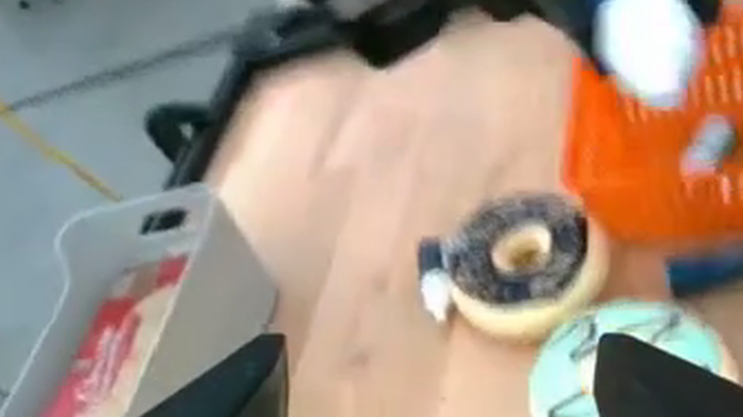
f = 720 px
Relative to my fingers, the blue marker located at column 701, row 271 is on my right.
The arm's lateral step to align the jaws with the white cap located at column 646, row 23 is 41mm to the right.
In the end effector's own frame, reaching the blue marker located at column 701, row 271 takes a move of 134mm to the right, 69mm down and 197mm forward.
